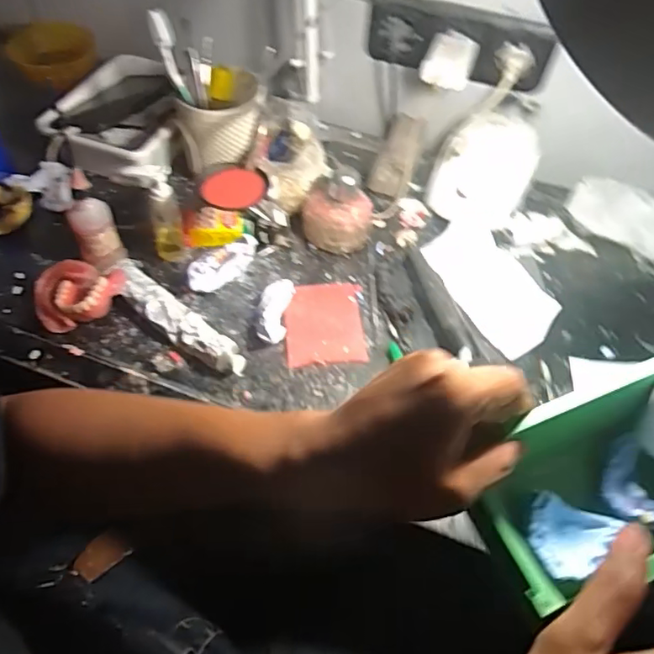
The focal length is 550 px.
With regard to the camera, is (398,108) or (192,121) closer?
(192,121)

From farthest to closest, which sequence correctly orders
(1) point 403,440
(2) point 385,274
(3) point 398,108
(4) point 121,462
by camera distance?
1. (3) point 398,108
2. (2) point 385,274
3. (4) point 121,462
4. (1) point 403,440

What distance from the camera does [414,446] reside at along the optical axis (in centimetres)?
28.6

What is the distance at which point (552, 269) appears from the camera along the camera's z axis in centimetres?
64.0

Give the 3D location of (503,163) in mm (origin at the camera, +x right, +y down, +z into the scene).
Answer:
(203, -188, 638)

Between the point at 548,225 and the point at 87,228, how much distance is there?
516 millimetres

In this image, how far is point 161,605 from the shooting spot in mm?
564

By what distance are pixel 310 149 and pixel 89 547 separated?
47.3 centimetres

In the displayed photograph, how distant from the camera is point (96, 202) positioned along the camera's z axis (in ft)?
1.76

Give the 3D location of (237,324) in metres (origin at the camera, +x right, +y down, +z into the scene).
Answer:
(-0.090, -0.003, 0.555)

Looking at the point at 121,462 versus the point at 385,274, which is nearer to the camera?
the point at 121,462

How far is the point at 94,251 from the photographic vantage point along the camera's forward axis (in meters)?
0.56

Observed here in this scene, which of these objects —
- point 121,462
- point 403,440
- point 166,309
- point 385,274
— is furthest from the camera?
point 385,274

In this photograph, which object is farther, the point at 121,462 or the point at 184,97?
the point at 184,97

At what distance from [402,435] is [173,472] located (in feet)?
0.47

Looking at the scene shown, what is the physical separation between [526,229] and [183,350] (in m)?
0.42

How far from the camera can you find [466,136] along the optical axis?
0.65 meters

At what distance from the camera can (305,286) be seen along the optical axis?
59.1 centimetres

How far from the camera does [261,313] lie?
539 mm

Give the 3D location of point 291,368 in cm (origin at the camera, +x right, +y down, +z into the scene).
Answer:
(-3.4, 4.0, 53.0)

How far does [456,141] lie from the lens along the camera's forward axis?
0.64m

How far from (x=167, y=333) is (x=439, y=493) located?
32.9cm

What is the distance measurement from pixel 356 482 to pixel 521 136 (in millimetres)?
506
